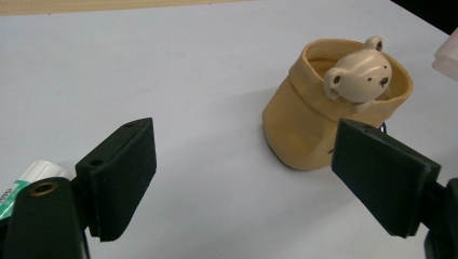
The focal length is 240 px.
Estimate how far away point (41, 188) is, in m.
0.065
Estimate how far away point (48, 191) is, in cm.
6.3
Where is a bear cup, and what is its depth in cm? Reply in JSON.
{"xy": [334, 108], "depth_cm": 13.7}
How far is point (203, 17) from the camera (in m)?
0.312
